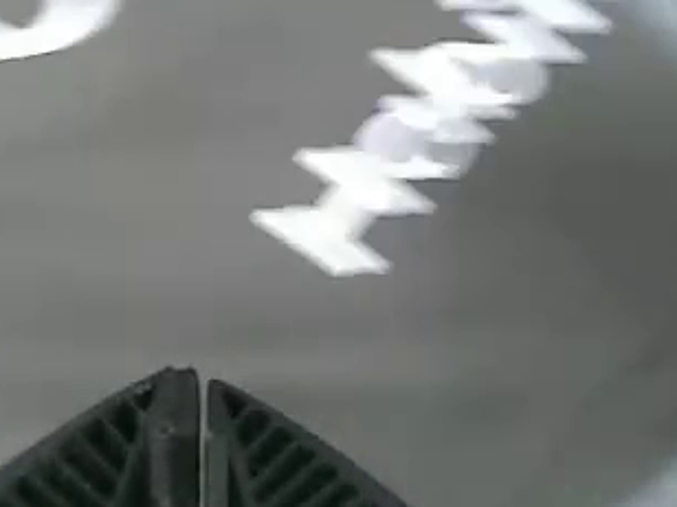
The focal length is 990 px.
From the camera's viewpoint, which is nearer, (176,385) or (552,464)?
(176,385)

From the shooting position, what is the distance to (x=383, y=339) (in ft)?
0.633

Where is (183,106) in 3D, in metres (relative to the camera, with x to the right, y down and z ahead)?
(-0.027, -0.026, 0.171)

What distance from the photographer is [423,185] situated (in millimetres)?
180

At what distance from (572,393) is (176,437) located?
106 mm

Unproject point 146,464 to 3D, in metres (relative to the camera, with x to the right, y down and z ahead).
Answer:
(-0.023, 0.025, 0.115)

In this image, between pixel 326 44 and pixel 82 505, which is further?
pixel 326 44

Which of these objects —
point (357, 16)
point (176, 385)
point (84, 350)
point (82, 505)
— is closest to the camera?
point (82, 505)

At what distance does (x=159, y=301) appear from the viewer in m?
0.186

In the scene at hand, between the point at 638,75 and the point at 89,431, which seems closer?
the point at 89,431

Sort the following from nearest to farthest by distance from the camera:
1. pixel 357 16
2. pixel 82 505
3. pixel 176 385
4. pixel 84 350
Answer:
pixel 82 505, pixel 176 385, pixel 357 16, pixel 84 350

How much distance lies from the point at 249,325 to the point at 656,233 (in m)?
0.078

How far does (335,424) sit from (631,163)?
0.249 feet

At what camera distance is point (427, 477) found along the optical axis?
8.15 inches

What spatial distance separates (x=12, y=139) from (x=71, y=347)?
43 mm

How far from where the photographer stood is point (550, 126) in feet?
0.583

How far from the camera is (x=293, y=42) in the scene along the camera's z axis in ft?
0.550

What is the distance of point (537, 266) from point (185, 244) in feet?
0.217

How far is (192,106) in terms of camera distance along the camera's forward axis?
0.560ft

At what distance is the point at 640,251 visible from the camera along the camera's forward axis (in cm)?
18.9

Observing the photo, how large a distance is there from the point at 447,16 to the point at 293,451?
8.6 cm

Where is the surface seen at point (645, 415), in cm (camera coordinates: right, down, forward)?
(6.1, 3.3, 20.4)

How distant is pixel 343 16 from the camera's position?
0.167m
